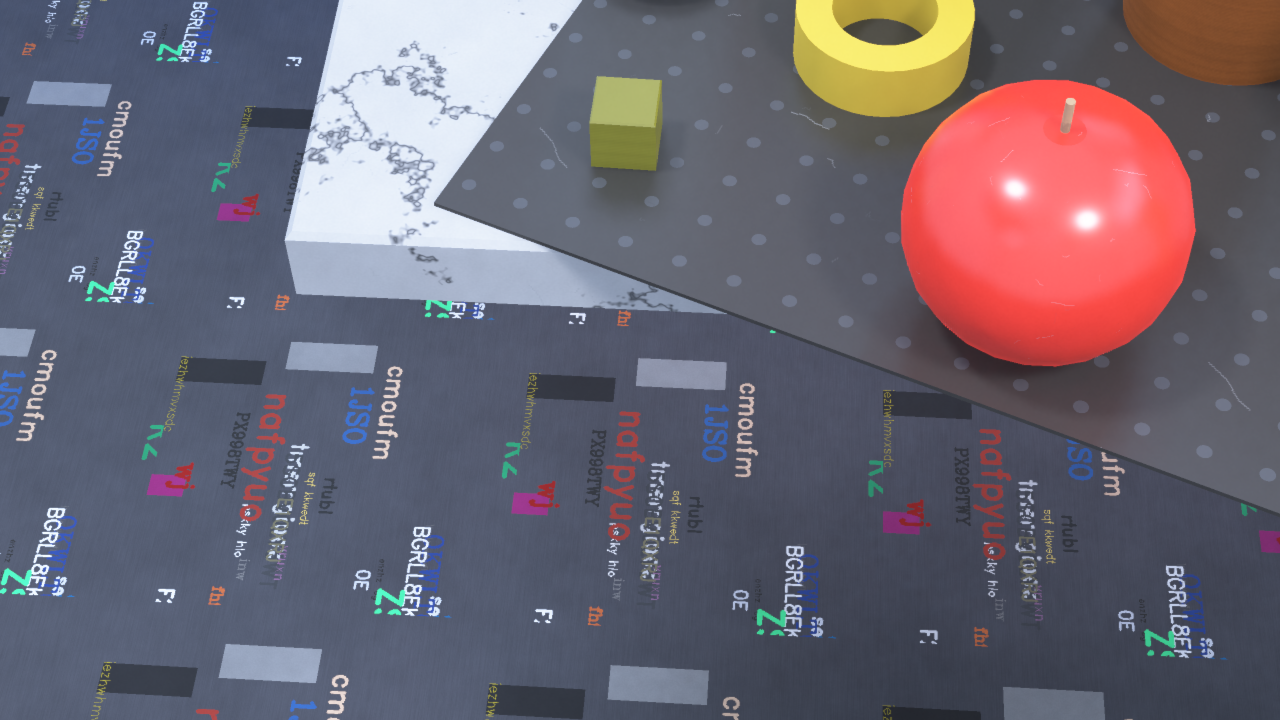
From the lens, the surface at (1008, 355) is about 0.564 m away.
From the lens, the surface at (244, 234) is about 1.517 m away.
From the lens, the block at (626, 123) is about 0.620 m away.
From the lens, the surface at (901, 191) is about 0.628 m away.
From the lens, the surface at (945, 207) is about 0.550 m away.
